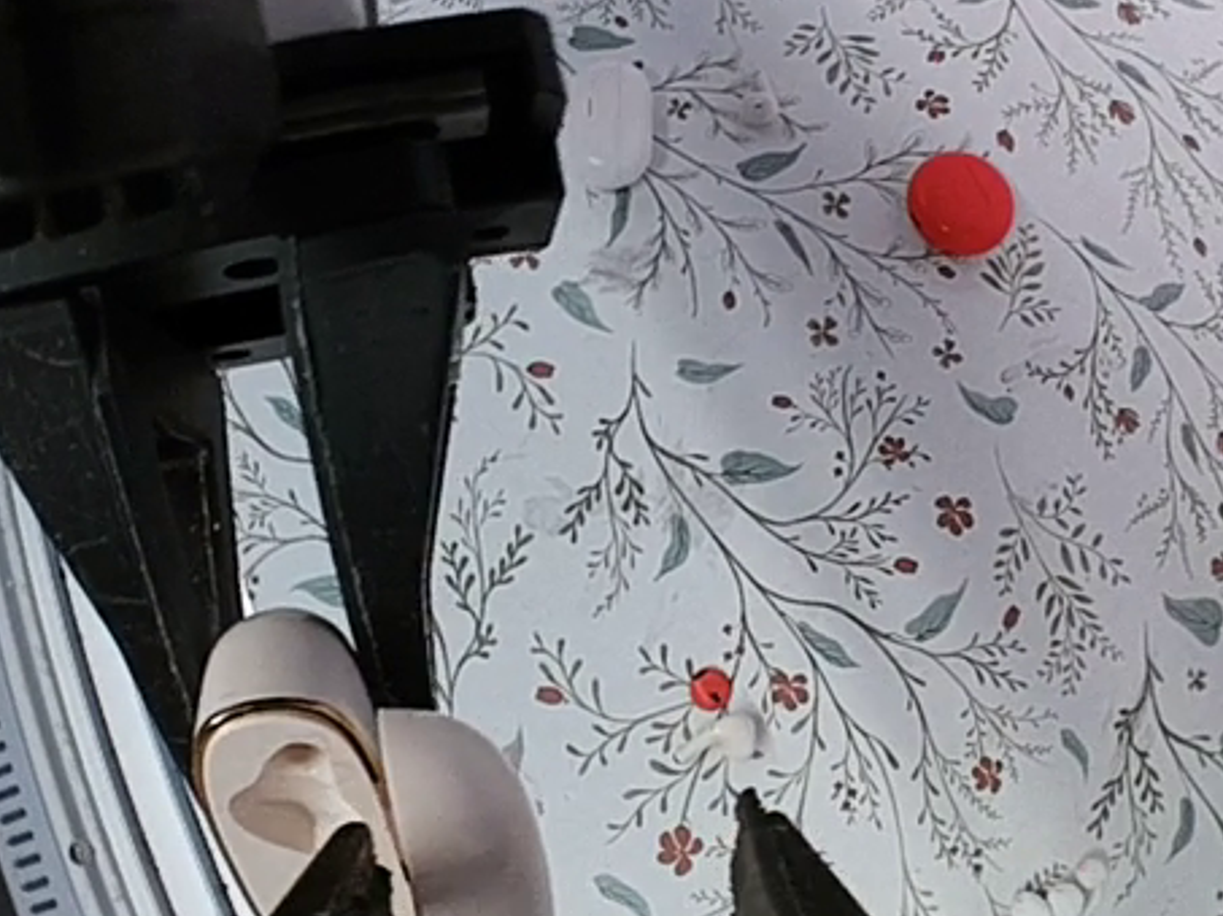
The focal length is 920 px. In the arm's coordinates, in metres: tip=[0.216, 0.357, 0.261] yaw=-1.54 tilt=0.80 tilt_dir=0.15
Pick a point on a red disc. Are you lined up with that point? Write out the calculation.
Red disc: at (957, 198)
Where the gripper would land, going straight down: (560, 859)
Gap right in the image ≈ 0.149 m
Gap up in the image ≈ 0.217 m
Image right, in the arm's axes = (cos(yaw), sin(yaw)) = (cos(-1.54), sin(-1.54)) = (0.031, -1.000)
Image up, in the arm's axes = (-sin(yaw), cos(yaw)) = (1.000, 0.031)
Move = gap right * image right + gap up * image up = 0.149 * (0.031, -1.000) + 0.217 * (1.000, 0.031) = (0.222, -0.142) m
Goal = tip + move = (0.216, 0.357) + (0.222, -0.142) = (0.438, 0.215) m
Length of the move = sqrt(0.222^2 + (-0.142)^2) = 0.264 m
Lined up (within 0.02 m)? 0.264 >= 0.02, so no
